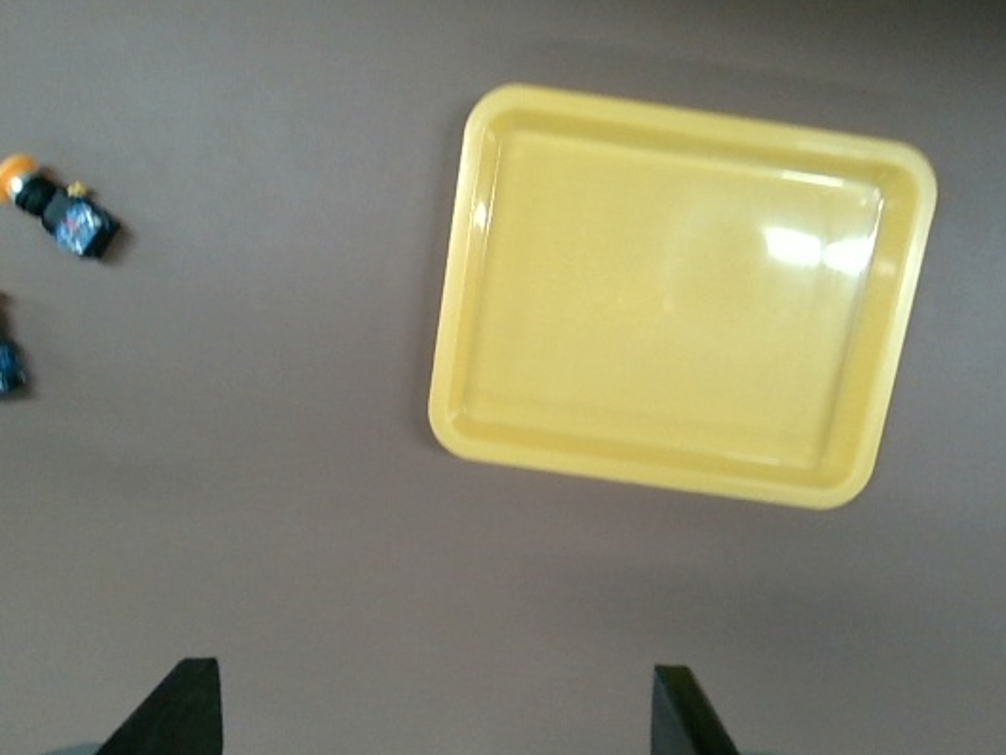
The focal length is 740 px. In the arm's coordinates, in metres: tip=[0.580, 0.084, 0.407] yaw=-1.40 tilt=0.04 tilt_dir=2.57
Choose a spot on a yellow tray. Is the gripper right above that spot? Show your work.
Yellow tray: at (679, 286)
Where the gripper would land: (488, 410)
Error right in the picture: about 0.143 m
Error up in the picture: about 0.093 m
Picture right, in the arm's axes = (cos(yaw), sin(yaw)) = (cos(-1.40), sin(-1.40)) = (0.170, -0.985)
Picture up, in the arm's axes = (-sin(yaw), cos(yaw)) = (0.985, 0.170)
Move = error right * picture right + error up * picture up = 0.143 * (0.170, -0.985) + 0.093 * (0.985, 0.170) = (0.116, -0.125) m
New position = tip + move = (0.580, 0.084) + (0.116, -0.125) = (0.696, -0.041) m
Distance to move = sqrt(0.116^2 + (-0.125)^2) = 0.171 m
Lined up (within 0.02 m)? 0.171 >= 0.02, so no
